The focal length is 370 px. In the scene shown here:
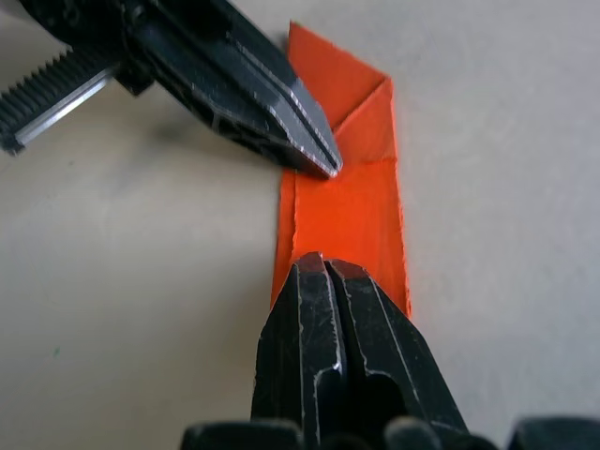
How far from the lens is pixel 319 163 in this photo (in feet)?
0.387

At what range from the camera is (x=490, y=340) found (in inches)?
3.81

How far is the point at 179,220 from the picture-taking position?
12.9 cm

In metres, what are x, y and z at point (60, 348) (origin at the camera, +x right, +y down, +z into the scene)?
(-0.076, 0.040, 0.115)

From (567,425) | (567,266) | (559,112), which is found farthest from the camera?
(559,112)

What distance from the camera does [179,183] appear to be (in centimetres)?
13.6

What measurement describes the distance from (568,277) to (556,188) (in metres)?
0.029

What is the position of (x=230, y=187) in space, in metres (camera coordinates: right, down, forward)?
(-0.025, -0.013, 0.132)

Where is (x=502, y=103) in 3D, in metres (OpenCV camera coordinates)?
(0.071, -0.042, 0.128)

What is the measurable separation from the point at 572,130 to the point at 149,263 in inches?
5.83

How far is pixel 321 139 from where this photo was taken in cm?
11.6

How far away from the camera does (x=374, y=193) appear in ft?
0.396

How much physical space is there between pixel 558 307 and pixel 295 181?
0.086m

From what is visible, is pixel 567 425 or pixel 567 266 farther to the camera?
pixel 567 266

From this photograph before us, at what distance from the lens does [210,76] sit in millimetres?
109

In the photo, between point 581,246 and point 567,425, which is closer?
point 567,425

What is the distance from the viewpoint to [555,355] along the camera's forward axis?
3.67 inches

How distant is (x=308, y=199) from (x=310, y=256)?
31 millimetres

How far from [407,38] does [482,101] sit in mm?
42

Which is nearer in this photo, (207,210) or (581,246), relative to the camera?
(581,246)

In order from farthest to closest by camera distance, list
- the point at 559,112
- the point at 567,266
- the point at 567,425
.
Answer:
the point at 559,112
the point at 567,266
the point at 567,425

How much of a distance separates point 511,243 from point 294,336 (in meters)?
0.079

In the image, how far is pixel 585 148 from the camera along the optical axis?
0.381 feet
